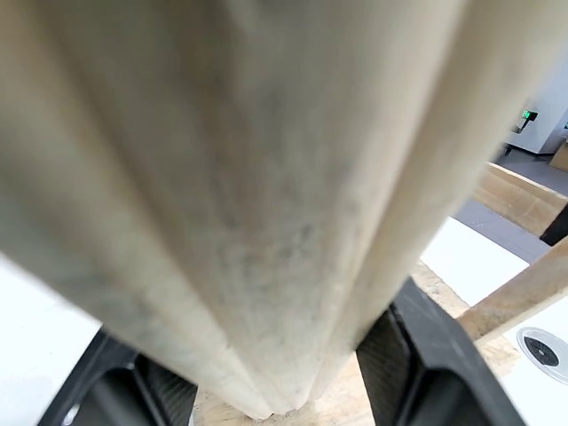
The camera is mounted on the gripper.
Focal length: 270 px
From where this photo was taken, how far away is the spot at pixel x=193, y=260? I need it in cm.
4.5
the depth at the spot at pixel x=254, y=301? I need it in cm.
5.2
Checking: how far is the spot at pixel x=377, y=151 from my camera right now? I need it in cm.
3.8
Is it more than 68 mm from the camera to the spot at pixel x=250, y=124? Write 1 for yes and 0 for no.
0
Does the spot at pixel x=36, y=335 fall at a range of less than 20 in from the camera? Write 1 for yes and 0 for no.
1
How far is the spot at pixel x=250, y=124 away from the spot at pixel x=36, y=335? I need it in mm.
241
